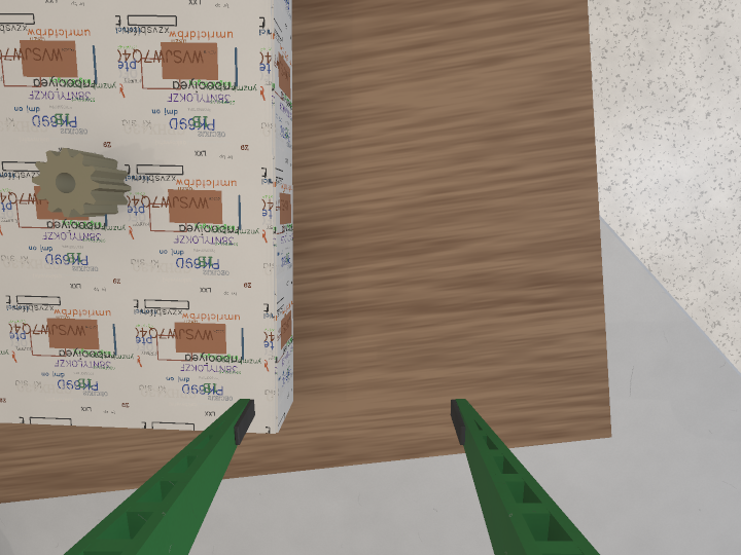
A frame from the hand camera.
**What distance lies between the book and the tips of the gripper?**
4.2 inches

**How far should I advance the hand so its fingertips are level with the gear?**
0.4 inches

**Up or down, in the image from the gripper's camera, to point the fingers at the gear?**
Up

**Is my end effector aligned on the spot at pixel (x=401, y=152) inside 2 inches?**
No

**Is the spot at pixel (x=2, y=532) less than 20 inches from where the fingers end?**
Yes

